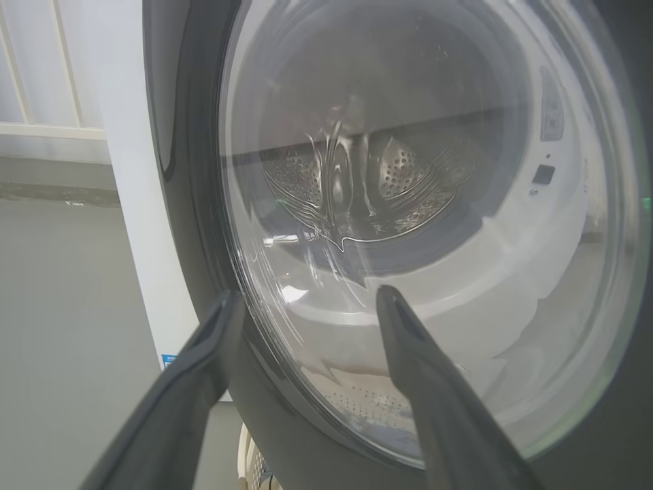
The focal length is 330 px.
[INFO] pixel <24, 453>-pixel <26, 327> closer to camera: Pixel <24, 453>
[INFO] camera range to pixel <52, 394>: 56.2 cm
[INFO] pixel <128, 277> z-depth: 83.6 cm
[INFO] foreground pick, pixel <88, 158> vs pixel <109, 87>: Pixel <109, 87>
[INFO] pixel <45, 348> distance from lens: 63.5 cm
